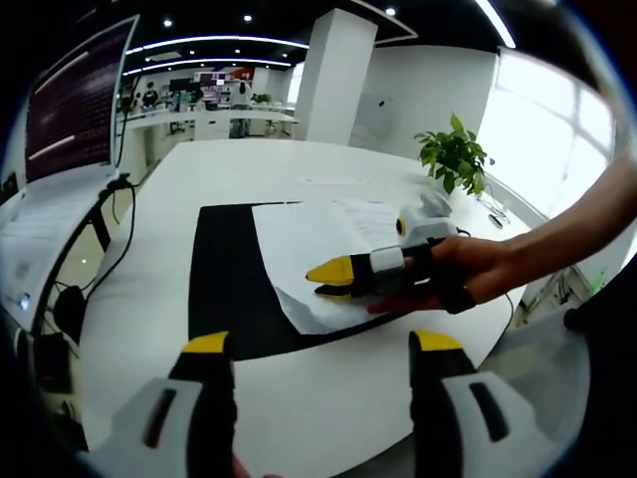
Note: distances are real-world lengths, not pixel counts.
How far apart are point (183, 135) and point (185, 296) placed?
5523mm

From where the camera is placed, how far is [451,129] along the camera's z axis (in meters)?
2.047

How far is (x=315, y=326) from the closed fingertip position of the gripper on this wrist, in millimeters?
127

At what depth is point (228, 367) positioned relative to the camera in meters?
0.076

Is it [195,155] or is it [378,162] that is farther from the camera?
[378,162]

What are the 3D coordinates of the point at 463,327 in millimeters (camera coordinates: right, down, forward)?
(234, 145, 266)

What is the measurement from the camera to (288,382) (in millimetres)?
176

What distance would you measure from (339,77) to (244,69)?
220.00 inches

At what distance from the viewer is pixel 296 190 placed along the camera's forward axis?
52.7 centimetres

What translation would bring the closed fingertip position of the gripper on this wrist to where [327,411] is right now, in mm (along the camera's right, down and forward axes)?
(3, 112, 40)

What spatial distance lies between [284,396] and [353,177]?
681mm

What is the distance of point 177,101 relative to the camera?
3502mm

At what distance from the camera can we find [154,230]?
0.985 feet

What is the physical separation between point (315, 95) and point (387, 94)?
132.3cm

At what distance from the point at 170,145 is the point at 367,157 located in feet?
14.090

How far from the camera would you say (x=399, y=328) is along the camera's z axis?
0.839ft

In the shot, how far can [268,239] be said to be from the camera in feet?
1.141

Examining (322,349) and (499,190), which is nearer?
(322,349)

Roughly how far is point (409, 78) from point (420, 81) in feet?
0.730

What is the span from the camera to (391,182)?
2.552 feet

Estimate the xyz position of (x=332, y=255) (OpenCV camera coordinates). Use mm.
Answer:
(19, 26, 342)

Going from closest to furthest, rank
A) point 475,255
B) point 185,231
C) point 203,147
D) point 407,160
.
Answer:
point 475,255 → point 185,231 → point 203,147 → point 407,160

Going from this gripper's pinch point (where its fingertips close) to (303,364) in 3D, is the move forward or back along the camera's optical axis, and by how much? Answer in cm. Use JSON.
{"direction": "forward", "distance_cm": 8.0}

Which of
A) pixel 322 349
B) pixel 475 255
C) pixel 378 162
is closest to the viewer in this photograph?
pixel 475 255

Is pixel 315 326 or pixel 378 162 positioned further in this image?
pixel 378 162

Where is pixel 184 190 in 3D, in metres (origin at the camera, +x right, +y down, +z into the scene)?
(-0.338, -0.120, 0.430)

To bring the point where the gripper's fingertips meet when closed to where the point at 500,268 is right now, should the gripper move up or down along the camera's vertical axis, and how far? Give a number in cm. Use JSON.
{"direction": "up", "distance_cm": 2.7}
